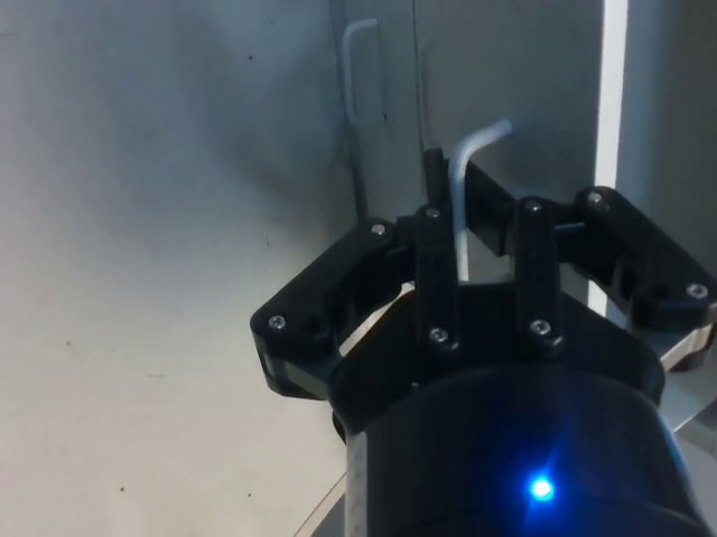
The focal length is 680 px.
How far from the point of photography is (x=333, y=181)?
55.2 centimetres

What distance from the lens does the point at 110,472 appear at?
1.752 ft

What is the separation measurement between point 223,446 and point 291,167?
0.249 m

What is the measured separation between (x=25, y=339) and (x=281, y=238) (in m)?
0.197

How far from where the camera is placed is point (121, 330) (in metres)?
0.497

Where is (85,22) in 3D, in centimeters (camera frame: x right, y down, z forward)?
(-16.5, -15.5, 41.3)

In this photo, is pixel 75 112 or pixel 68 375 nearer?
pixel 75 112

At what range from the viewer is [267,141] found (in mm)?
506

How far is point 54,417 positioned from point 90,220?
0.484ft

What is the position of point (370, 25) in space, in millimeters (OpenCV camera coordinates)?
(7, -172, 462)

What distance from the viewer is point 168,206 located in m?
0.483

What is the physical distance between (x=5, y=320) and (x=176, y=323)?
117 mm

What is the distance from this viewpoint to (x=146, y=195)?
18.55 inches

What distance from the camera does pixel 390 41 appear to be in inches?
17.64

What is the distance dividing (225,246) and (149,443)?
0.560 feet

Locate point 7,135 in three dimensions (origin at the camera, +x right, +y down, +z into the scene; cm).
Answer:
(-21.1, -8.6, 41.0)

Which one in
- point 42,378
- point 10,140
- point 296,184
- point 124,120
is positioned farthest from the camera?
point 296,184

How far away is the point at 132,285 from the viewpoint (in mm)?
490

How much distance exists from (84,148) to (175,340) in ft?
0.530

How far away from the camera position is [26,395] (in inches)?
18.63

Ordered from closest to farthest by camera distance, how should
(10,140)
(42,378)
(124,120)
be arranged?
(10,140) → (124,120) → (42,378)

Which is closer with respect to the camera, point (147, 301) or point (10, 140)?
point (10, 140)

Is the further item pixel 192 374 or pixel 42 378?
pixel 192 374
